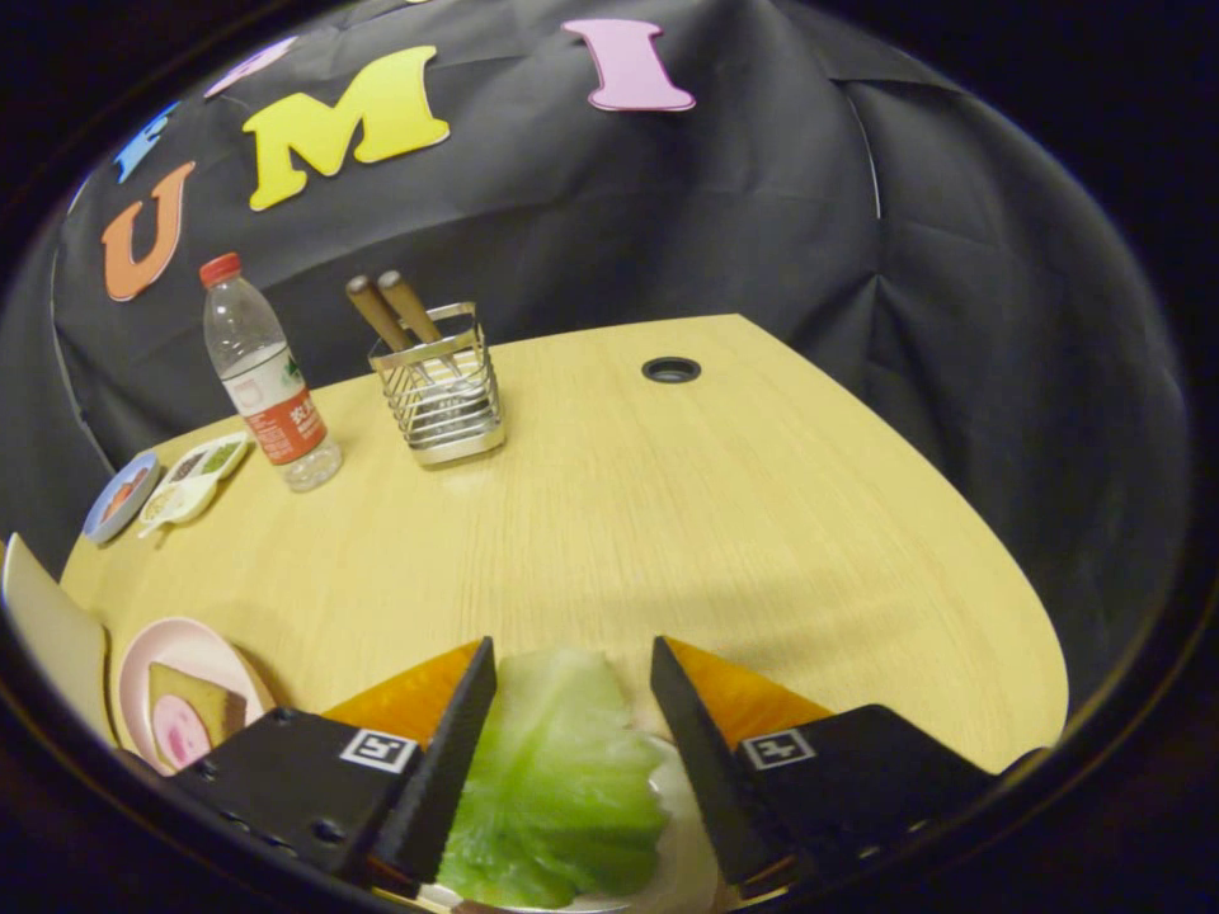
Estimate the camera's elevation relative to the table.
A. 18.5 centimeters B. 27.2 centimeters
A
